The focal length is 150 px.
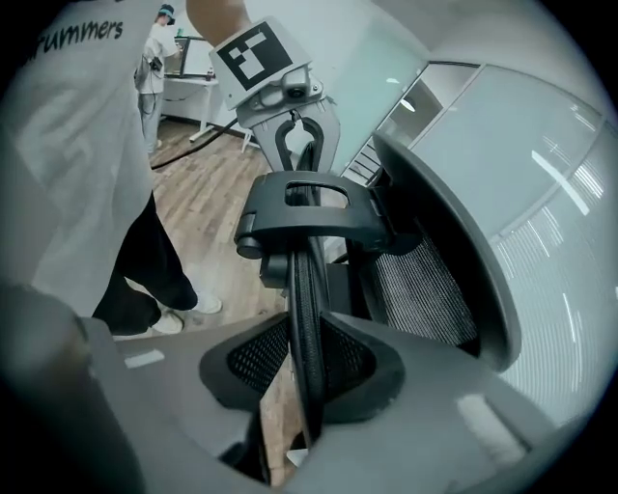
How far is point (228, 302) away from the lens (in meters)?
0.962

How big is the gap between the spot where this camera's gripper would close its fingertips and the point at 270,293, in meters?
1.139

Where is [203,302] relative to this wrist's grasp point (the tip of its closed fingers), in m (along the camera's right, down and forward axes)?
(-0.753, 0.356, 0.769)

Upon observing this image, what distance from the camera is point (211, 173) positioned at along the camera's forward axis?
1462 mm

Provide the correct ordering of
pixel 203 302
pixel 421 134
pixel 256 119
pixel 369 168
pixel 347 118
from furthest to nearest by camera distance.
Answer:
pixel 369 168 > pixel 347 118 > pixel 421 134 > pixel 203 302 > pixel 256 119

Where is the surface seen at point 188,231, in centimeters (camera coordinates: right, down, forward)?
(-104.1, -12.5, 105.1)

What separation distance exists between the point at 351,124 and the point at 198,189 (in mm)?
2392

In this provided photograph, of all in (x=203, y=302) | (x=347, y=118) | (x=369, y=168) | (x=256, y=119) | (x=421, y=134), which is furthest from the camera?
(x=369, y=168)

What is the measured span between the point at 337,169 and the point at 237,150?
1836 millimetres

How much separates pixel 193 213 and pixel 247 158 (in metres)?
1.260

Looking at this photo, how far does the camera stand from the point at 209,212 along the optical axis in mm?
1225

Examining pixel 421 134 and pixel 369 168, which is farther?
pixel 369 168

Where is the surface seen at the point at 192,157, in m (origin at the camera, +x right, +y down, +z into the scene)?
(-1.514, -1.141, 1.427)

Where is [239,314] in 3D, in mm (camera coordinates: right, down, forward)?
(-512, 507, 963)

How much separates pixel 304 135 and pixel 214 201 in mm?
1832

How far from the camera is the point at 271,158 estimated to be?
160mm

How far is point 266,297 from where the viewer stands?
111.3 centimetres

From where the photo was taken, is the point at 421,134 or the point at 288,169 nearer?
the point at 288,169

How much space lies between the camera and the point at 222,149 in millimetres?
1763

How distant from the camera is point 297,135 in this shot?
211.7 cm

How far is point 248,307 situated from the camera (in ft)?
3.333

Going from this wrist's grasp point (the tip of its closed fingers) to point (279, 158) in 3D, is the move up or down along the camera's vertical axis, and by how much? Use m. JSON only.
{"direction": "up", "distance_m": 0.159}

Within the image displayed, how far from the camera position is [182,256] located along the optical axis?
3.072 feet

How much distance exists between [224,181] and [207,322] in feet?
4.820

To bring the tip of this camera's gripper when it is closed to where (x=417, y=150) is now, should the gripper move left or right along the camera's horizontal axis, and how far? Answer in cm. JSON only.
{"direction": "right", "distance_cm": 111.8}

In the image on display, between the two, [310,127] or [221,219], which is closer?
[310,127]

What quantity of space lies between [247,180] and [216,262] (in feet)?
3.707
